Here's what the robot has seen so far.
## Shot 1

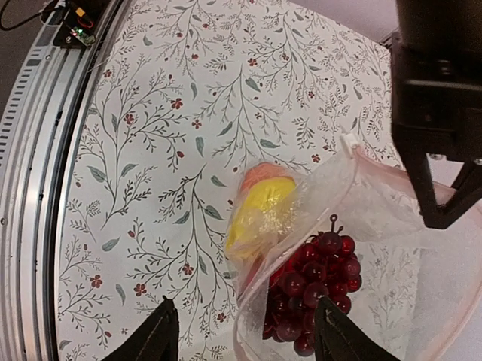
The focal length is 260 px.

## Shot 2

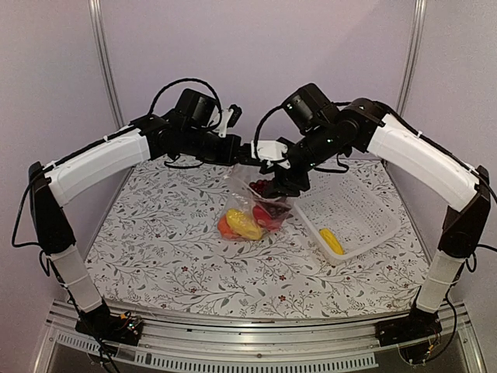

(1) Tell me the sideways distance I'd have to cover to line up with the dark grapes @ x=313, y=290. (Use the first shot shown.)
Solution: Approximately 51 mm to the right.
